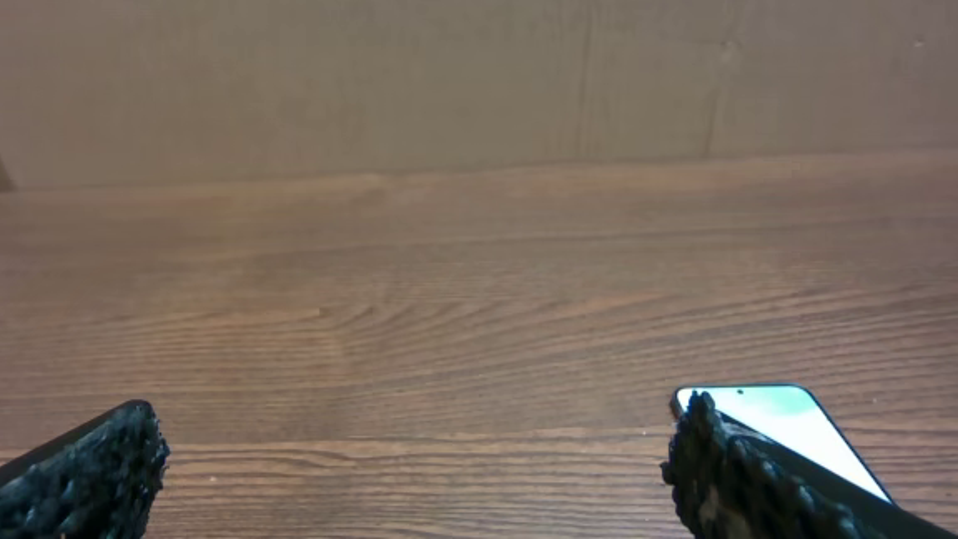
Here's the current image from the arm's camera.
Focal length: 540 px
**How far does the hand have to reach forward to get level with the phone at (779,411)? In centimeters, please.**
~14.9 cm

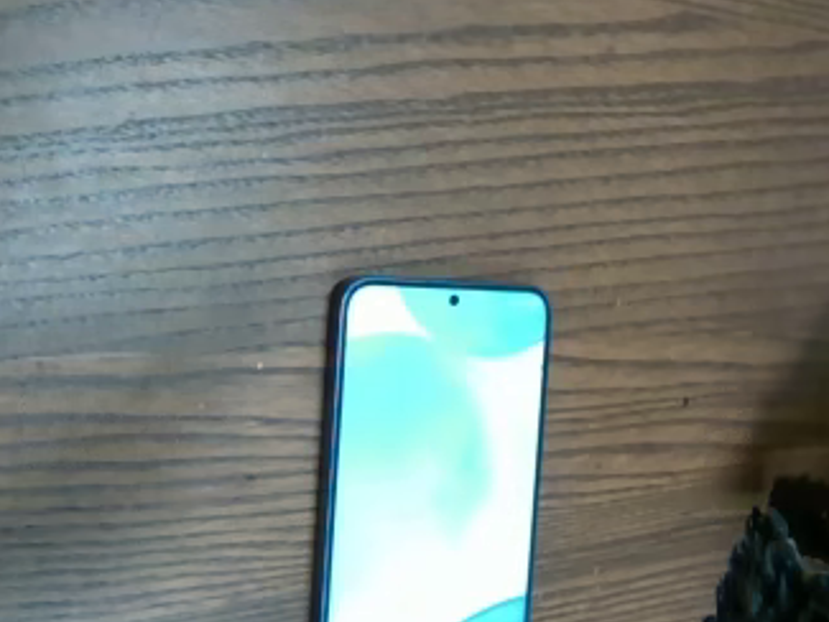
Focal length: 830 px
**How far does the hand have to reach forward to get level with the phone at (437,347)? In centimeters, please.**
~14.5 cm

